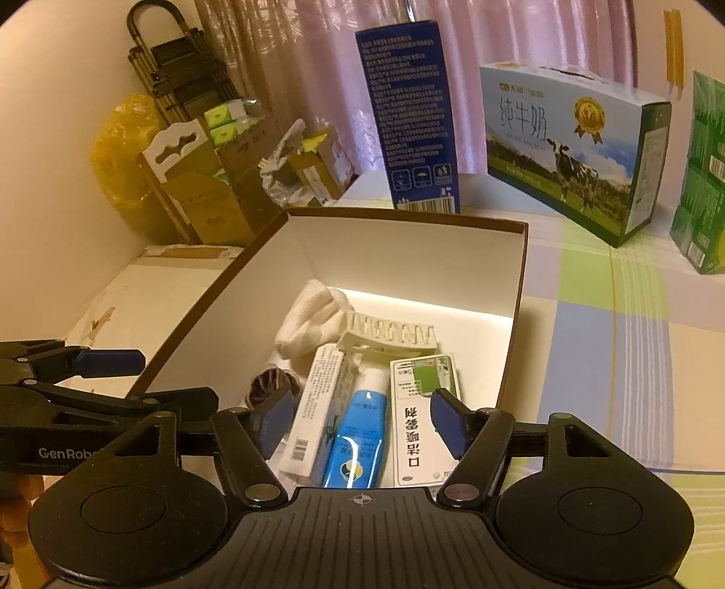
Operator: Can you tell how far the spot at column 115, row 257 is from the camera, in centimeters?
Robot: About 117.3 centimeters from the camera.
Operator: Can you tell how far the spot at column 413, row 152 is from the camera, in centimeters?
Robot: About 35.8 centimeters from the camera.
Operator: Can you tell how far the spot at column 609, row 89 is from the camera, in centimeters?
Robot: About 24.3 centimeters from the camera.
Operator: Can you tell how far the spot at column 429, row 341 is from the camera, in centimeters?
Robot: About 27.4 centimeters from the camera.
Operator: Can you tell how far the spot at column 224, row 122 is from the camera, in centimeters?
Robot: About 103.1 centimeters from the camera.
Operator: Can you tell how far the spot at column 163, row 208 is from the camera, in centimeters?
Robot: About 109.7 centimeters from the camera.
